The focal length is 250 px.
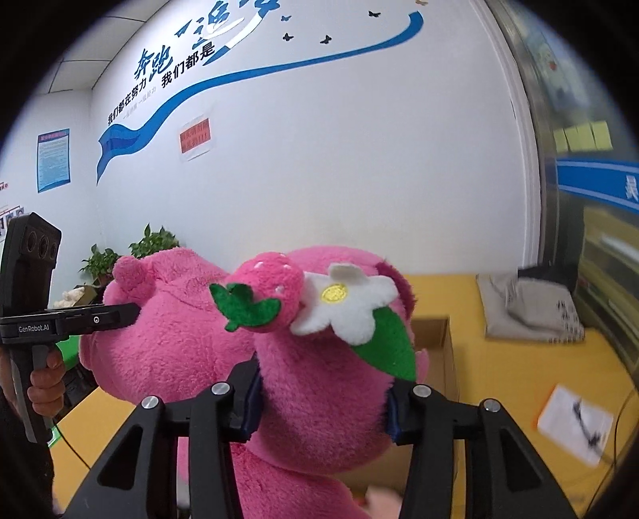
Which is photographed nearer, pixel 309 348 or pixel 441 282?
pixel 309 348

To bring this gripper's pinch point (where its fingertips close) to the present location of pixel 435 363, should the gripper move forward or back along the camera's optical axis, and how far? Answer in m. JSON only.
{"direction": "forward", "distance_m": 0.307}

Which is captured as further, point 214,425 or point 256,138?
point 256,138

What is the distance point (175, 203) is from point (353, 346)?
1.392 m

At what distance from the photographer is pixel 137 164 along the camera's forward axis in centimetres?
111.5

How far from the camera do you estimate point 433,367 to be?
1.397 feet

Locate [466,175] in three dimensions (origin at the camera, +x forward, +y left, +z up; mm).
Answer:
(747, -533, 364)

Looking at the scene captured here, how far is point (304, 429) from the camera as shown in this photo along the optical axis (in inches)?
3.20

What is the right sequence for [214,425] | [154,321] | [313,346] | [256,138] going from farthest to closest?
[256,138] > [154,321] > [313,346] > [214,425]

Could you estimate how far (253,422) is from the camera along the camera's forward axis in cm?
7.3

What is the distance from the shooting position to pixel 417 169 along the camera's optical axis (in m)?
0.794

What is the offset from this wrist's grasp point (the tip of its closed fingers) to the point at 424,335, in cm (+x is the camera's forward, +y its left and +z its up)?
(34.1, -21.0, -8.7)

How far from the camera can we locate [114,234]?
145.2 centimetres

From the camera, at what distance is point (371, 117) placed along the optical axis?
2.469ft

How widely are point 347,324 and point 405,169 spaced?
2.881 feet

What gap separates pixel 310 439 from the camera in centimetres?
8.1

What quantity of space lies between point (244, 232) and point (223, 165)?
331 millimetres

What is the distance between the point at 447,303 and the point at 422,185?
1.430 ft

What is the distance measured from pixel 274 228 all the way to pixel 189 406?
3.336 ft

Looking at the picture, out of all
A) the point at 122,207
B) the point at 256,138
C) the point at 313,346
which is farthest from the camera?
the point at 122,207

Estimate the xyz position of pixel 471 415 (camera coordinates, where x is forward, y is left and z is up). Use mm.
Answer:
(65, -53, -49)

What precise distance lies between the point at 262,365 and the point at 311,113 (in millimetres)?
955

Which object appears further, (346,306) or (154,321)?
(154,321)

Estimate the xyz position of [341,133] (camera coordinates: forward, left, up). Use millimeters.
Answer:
(807, -74, 521)

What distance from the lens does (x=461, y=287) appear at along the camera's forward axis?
0.735 meters

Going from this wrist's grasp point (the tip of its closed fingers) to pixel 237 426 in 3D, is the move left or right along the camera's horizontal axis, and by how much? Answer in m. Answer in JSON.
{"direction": "left", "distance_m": 0.028}

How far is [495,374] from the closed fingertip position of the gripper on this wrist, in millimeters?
450
